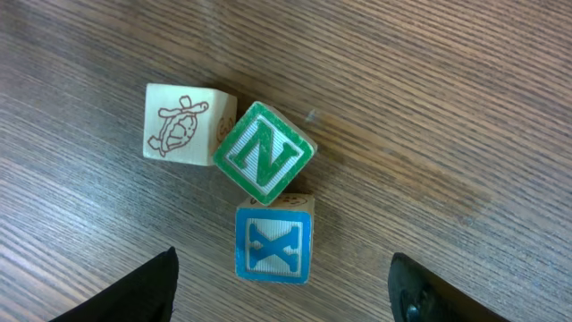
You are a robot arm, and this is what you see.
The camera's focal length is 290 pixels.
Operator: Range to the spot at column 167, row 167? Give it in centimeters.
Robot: 14.9
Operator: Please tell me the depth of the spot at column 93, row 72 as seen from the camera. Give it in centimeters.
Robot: 14.9
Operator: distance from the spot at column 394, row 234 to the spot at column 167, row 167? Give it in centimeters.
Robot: 11.7
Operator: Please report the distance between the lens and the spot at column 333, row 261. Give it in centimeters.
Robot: 14.2
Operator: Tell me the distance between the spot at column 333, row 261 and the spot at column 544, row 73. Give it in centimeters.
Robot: 12.2
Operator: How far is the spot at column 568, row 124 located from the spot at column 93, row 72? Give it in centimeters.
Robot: 22.3
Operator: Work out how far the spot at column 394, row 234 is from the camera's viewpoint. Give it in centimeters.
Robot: 13.6
